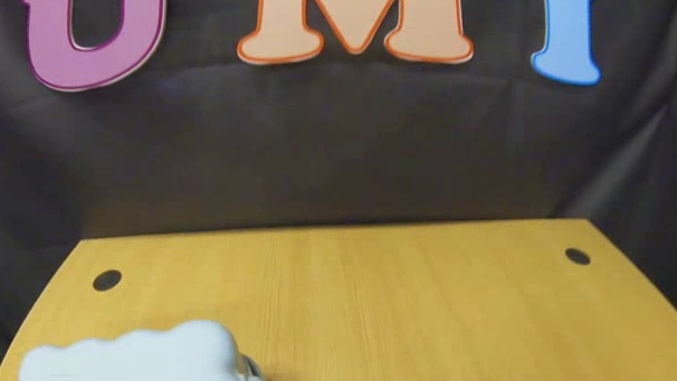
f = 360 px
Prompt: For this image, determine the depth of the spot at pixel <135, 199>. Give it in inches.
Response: Approximately 21.1 inches.

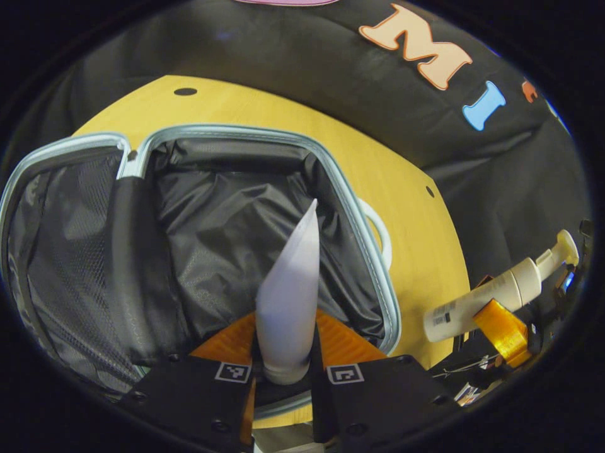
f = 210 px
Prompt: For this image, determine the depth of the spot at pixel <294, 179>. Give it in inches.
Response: Approximately 10.6 inches.

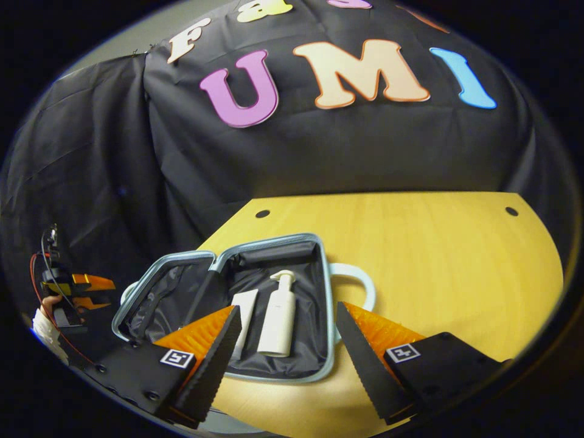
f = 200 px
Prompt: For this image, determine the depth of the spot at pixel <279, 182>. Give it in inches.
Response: Approximately 28.8 inches.

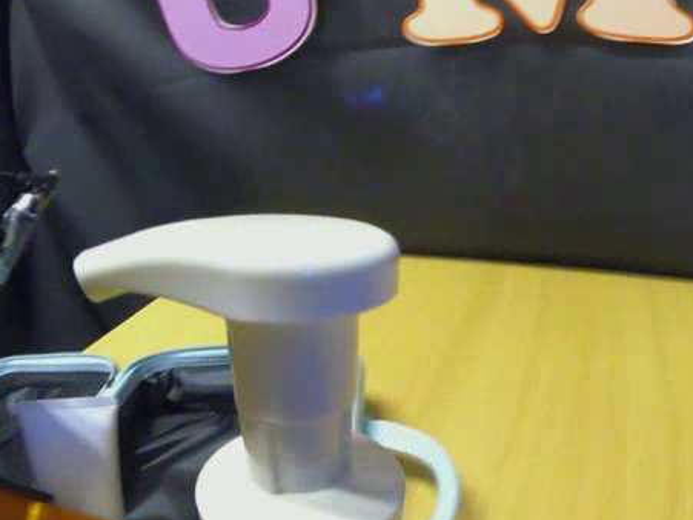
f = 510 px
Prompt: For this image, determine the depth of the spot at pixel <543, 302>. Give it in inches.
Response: Approximately 23.8 inches.

